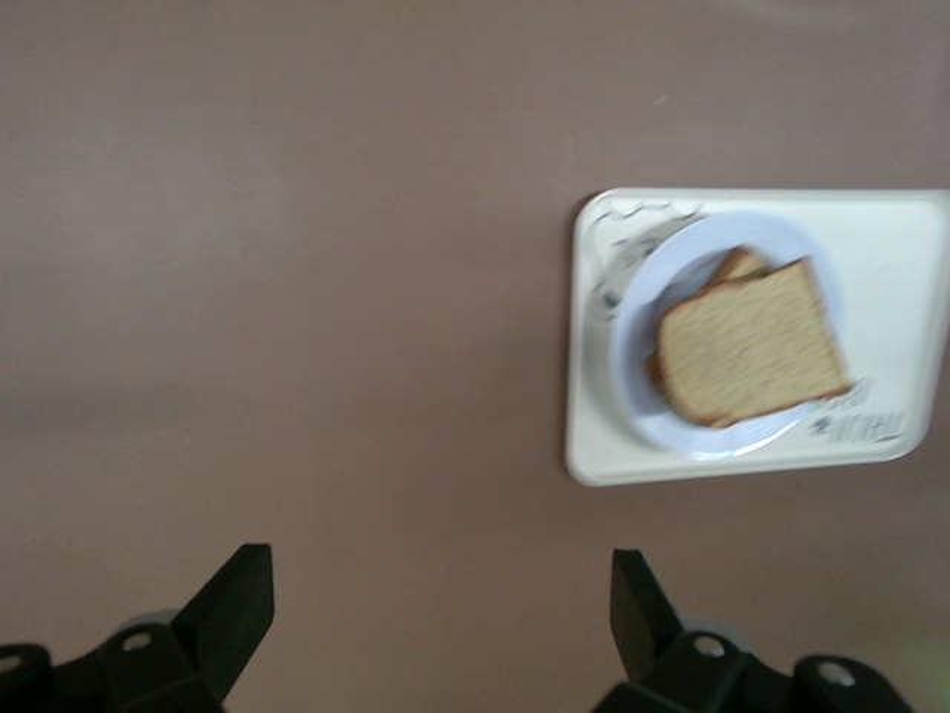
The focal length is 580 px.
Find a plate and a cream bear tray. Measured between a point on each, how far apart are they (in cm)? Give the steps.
Plate: pixel (680, 266), depth ≈ 51.3 cm
Cream bear tray: pixel (882, 238), depth ≈ 54.0 cm
Offset across the image ≈ 20.5 cm
Depth offset = 54.0 − 51.3 = 2.7 cm
Distance = √(offset across the image² + depth offset²) = √(20.5² + 2.7²) = 20.7 cm
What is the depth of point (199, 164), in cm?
43.3
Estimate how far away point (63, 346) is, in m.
0.45
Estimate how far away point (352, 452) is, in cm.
50.6
